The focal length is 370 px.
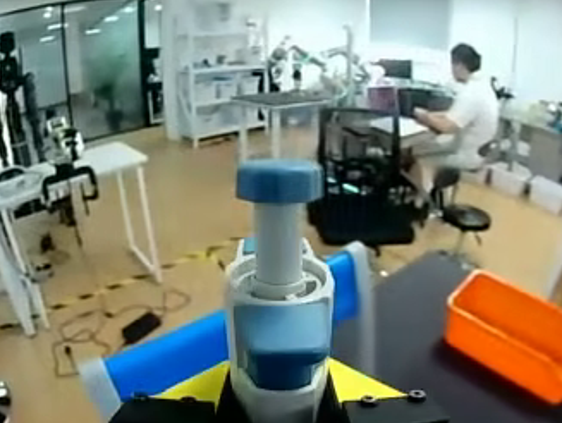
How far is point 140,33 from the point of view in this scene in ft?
16.23

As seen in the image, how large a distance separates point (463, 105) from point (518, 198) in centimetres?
165.4

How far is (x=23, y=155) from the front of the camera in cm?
232.3

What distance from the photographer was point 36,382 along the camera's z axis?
1257mm

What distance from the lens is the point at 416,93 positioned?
3950mm

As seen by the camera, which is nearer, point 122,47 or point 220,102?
point 220,102

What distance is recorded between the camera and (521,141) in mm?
3319

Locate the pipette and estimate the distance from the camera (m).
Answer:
[279, 296], 0.083 m

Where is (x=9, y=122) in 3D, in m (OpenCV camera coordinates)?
(-2.096, -0.715, 2.200)

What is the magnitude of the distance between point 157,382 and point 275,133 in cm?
296.5

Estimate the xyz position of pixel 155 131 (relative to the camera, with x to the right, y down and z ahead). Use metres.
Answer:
(-1.892, -1.224, 5.223)

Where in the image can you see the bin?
(516, 336)

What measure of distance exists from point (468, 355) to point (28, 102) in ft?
10.20

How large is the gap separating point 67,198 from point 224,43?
296.7cm

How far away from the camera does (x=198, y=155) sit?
4.11 m

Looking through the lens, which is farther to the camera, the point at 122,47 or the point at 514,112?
the point at 122,47

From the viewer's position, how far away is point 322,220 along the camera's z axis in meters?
1.68

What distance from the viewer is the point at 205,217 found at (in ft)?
8.95

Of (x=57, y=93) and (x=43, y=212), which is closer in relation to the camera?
(x=43, y=212)
